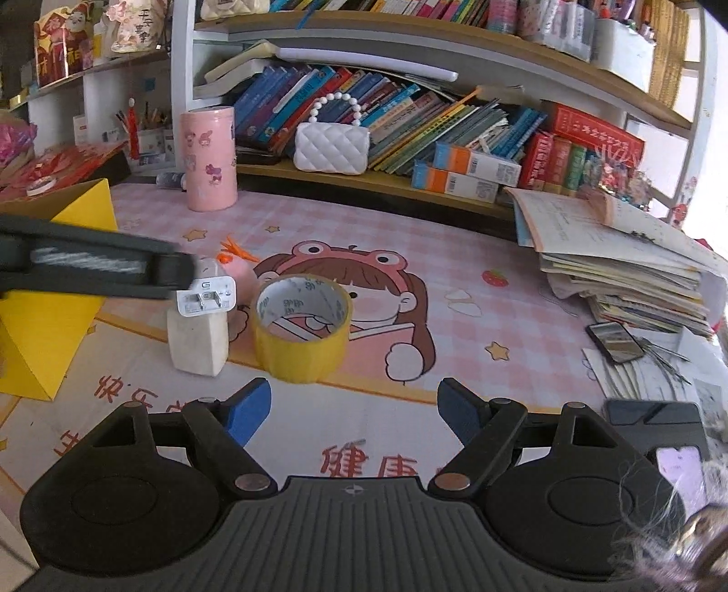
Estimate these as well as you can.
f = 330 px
- measured distance the surface at 481,38 to the surface at 583,249: 0.344m
- the surface at 481,38 camera distance: 0.365m
- shallower of the surface at 153,399 and the surface at 583,249: the surface at 153,399
- the surface at 294,441 camera distance: 0.214m
- the surface at 153,399–the surface at 430,140 distance: 0.549m
